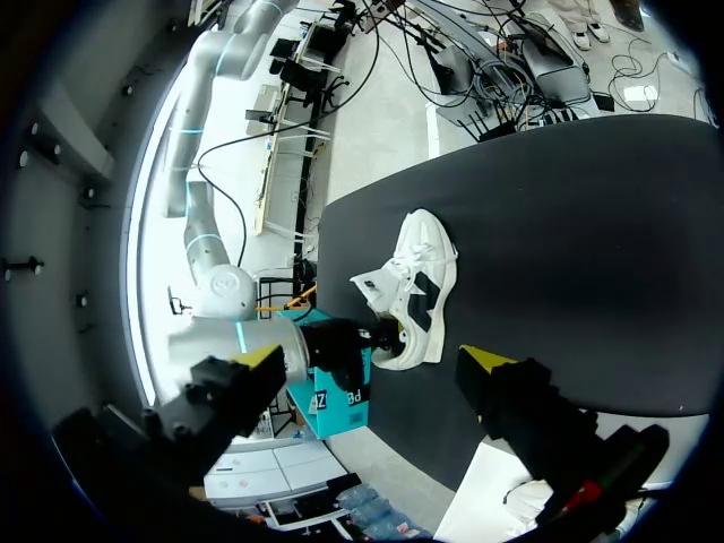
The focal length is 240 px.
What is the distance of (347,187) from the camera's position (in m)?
2.38

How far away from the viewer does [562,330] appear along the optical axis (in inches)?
8.99

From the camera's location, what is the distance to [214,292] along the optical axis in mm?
281

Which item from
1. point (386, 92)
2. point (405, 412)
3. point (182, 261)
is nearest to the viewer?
point (405, 412)

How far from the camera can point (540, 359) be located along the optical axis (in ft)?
0.82

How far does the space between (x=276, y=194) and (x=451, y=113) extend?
2.91m

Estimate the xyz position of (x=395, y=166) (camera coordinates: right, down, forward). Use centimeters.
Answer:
(21.6, -77.2, 173.4)

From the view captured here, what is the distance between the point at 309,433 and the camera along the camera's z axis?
260.2 cm

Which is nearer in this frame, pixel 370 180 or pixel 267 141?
pixel 370 180

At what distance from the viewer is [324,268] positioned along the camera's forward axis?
0.87 m

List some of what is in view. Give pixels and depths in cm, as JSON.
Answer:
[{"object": "shoe", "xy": [415, 289], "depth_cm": 38.1}]

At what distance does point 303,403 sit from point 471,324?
61.4cm

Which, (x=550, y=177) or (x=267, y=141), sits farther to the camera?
(x=267, y=141)

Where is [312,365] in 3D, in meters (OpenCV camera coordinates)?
(-0.075, 0.136, 0.300)

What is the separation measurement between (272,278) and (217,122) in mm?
2546

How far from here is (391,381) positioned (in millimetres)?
518

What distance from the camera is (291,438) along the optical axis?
2.59m

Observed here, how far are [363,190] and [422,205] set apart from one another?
0.804ft
